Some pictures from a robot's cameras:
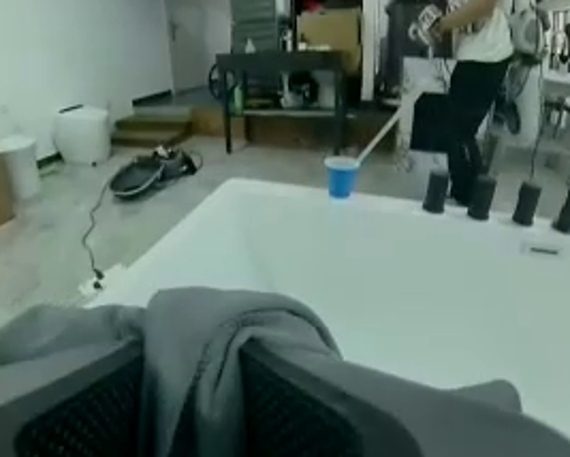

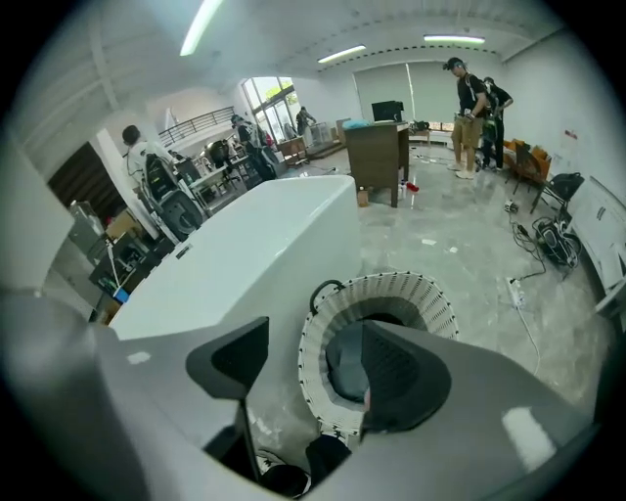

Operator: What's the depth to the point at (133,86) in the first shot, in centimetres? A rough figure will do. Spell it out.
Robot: Three hundred fifteen centimetres.
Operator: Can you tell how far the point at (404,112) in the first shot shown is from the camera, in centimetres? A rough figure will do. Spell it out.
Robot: Two hundred thirteen centimetres.
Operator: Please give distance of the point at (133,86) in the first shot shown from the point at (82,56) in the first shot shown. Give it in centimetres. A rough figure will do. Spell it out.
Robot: Eighty centimetres.
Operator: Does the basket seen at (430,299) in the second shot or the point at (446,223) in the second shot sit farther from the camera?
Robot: The point at (446,223) in the second shot.
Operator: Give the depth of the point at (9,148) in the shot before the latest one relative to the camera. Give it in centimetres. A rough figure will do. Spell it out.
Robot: One hundred fifty-nine centimetres.
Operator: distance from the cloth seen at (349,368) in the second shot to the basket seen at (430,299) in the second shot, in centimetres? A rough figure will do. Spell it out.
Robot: Thirty-one centimetres.
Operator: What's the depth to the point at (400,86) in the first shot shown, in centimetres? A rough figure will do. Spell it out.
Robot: Two hundred sixty-three centimetres.
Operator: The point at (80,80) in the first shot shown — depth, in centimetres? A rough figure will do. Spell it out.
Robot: Two hundred forty-four centimetres.
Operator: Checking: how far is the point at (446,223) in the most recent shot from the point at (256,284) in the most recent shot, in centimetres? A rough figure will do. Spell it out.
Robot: One hundred forty-three centimetres.
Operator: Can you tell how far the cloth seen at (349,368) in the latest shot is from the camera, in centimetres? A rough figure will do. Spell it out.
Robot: Thirty-six centimetres.
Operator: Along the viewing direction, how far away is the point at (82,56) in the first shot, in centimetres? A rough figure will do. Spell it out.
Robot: Two hundred thirty-eight centimetres.
